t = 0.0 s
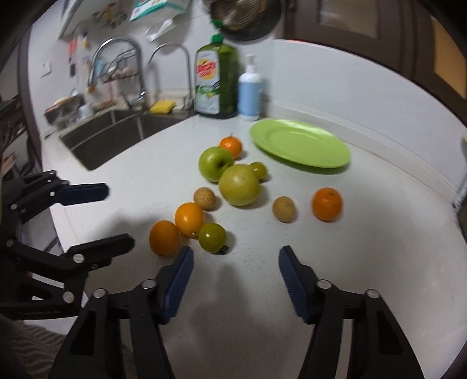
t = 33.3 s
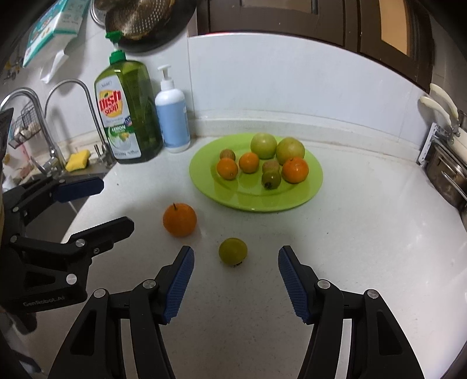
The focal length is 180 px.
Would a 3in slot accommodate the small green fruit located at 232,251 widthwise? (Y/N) Y
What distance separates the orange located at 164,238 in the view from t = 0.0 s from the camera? 6.2in
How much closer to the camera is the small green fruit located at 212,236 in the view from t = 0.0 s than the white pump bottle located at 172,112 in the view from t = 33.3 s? 5.3in
